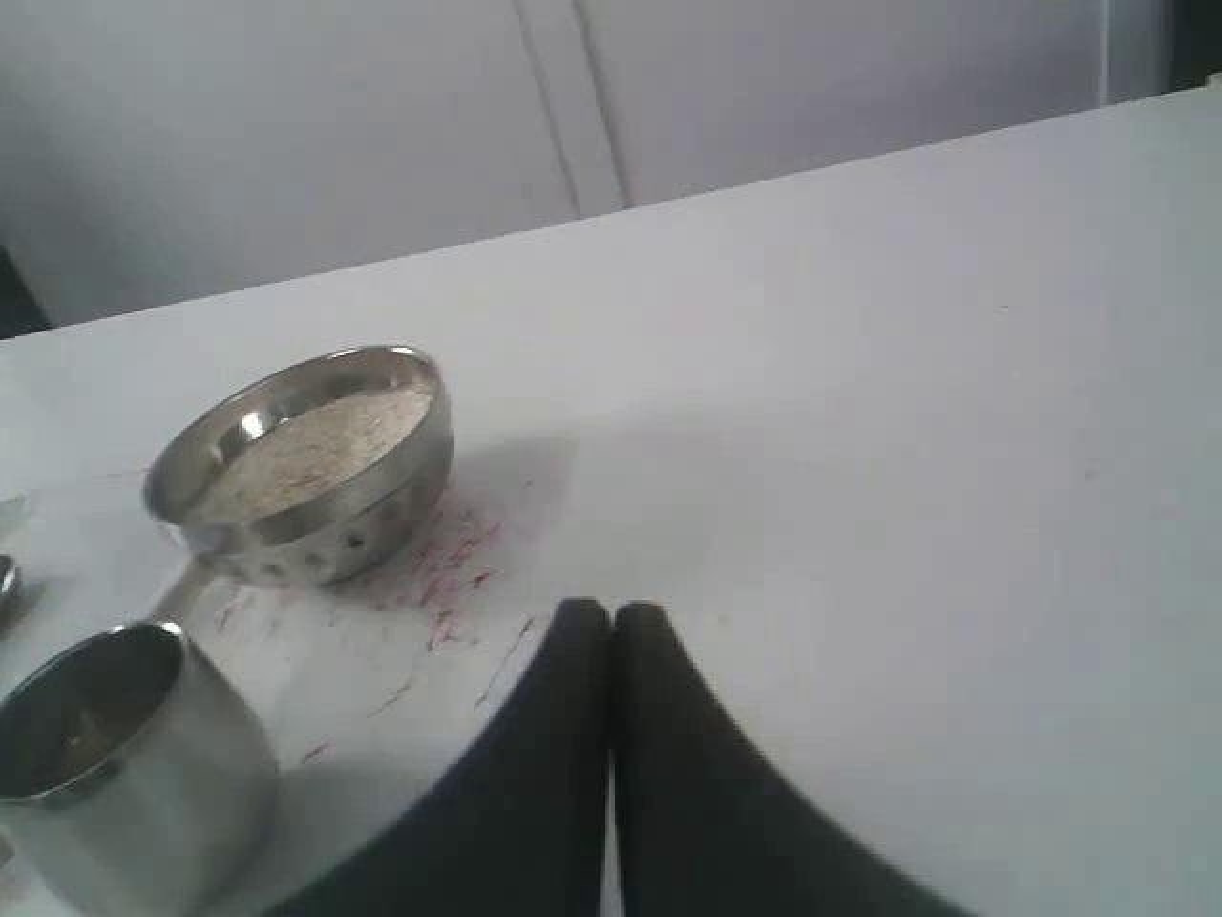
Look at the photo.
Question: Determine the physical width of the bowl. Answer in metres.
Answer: 0.125

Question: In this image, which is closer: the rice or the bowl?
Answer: bowl

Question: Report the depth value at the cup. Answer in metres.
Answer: 0.279

